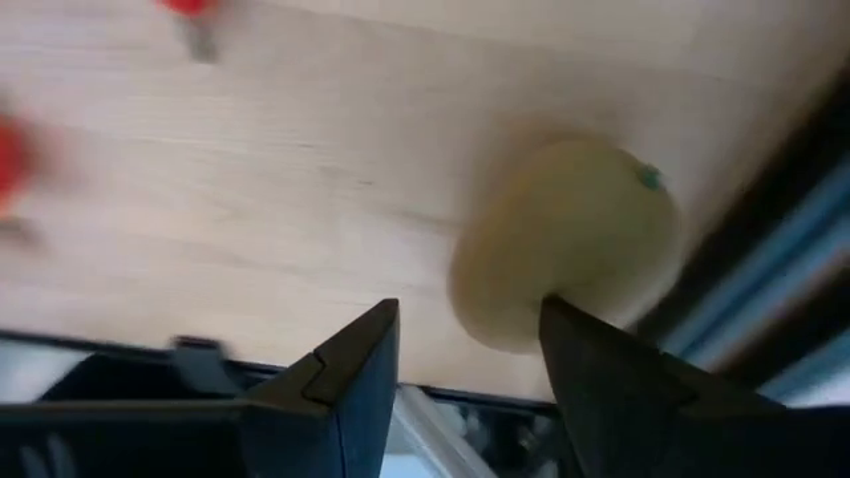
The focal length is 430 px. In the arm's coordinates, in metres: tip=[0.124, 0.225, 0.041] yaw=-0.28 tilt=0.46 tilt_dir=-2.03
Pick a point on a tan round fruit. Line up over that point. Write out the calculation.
Tan round fruit: at (565, 246)
Where the gripper would land: (469, 291)
Offset right in the image ≈ 0.023 m
Offset up in the image ≈ 0.016 m
Image right, in the arm's axes = (cos(yaw), sin(yaw)) = (cos(-0.28), sin(-0.28)) = (0.961, -0.276)
Image up, in the arm's axes = (-sin(yaw), cos(yaw)) = (0.276, 0.961)
Move = offset right × image right + offset up × image up = 0.023 × (0.961, -0.276) + 0.016 × (0.276, 0.961) = (0.027, 0.009) m
Target = tip + move = (0.124, 0.225) + (0.027, 0.009) = (0.151, 0.234) m
Distance to move = √(0.027² + 0.009²) = 0.028 m
Already lined up (within 0.02 m)? 0.028 ≥ 0.02, so no
